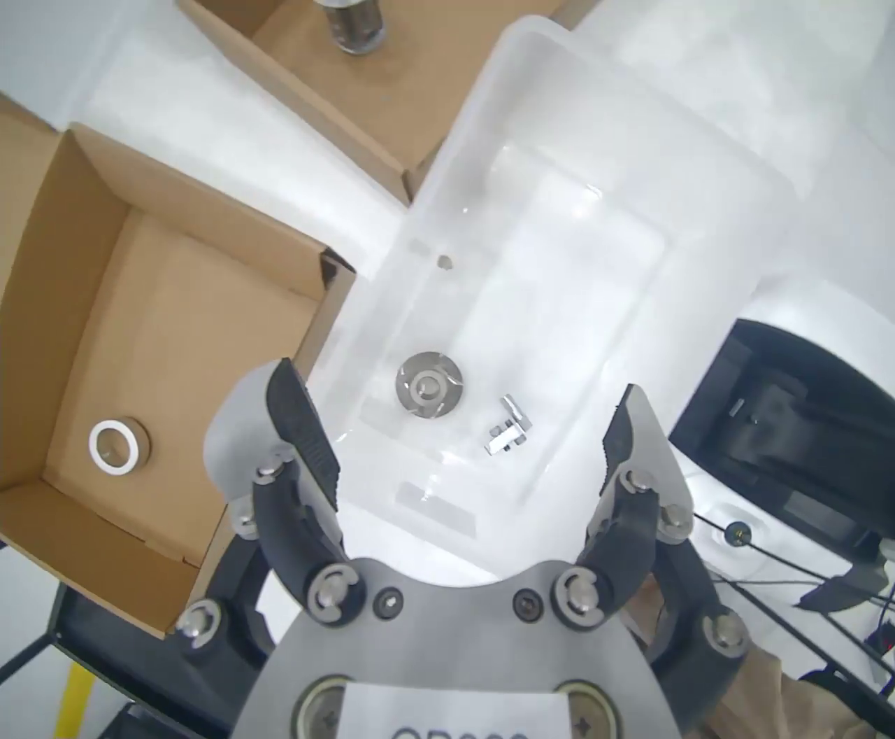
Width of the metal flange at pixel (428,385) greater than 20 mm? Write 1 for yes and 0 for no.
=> 1
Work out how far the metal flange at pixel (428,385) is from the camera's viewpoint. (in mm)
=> Close to 278 mm.
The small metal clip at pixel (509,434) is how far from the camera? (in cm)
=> 27.7 cm.
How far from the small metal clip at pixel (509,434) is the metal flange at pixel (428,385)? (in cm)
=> It comes to 7.8 cm.
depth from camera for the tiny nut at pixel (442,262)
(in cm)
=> Its depth is about 27.8 cm.
